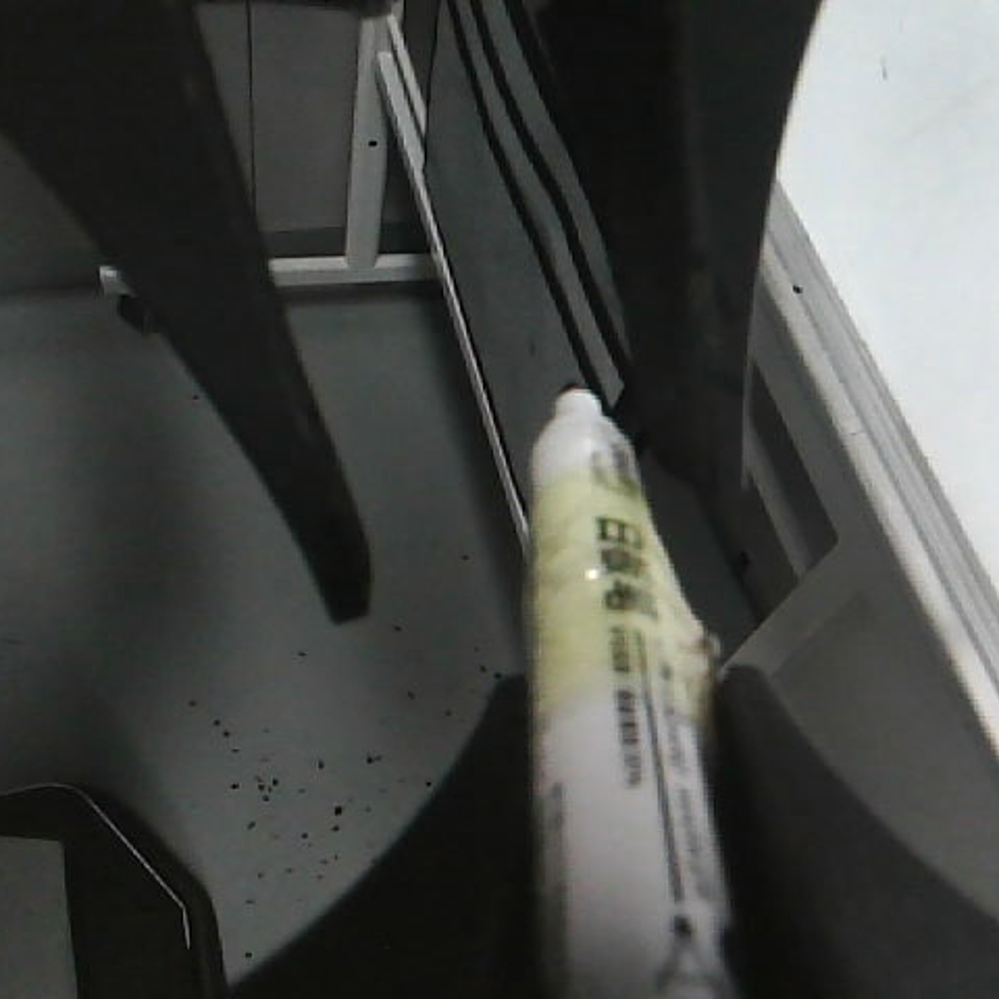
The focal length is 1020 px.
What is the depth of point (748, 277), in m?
0.128
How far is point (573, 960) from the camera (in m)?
0.076
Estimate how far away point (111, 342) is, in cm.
129.4
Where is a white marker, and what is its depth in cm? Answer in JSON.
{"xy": [621, 660], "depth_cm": 9.6}
